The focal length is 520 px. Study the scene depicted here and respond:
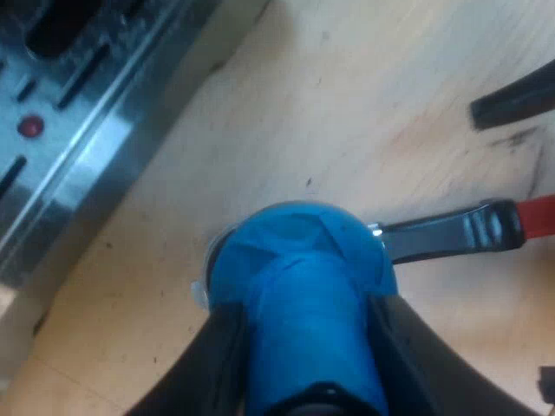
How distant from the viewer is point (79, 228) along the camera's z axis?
0.228 m

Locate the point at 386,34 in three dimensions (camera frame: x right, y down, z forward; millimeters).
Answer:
(57, -106, 299)

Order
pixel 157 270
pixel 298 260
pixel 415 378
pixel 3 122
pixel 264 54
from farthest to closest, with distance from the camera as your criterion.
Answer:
pixel 264 54
pixel 157 270
pixel 3 122
pixel 298 260
pixel 415 378

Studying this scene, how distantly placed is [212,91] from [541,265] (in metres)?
0.203

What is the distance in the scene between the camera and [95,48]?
0.225 metres

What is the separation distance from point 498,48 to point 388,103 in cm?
7.4

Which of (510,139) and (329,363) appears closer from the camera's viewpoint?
(329,363)

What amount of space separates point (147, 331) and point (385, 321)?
188 mm

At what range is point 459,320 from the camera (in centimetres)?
28.2

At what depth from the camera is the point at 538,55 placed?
1.005ft

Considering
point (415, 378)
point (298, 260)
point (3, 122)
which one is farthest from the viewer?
point (3, 122)

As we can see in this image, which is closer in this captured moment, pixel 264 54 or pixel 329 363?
pixel 329 363

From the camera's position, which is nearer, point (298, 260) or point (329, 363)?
point (329, 363)

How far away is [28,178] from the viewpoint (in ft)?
0.706

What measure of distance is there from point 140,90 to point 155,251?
8.4 cm

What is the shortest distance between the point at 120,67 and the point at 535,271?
0.236 meters

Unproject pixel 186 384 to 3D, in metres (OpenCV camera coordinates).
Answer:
(-0.016, 0.027, 0.086)

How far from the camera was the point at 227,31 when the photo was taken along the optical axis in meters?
0.255

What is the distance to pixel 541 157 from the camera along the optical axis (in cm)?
29.8

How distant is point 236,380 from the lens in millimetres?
97

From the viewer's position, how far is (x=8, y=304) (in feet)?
0.694

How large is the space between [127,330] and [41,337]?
0.135 feet

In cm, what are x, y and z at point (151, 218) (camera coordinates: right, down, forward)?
(-6.9, -0.1, 27.2)
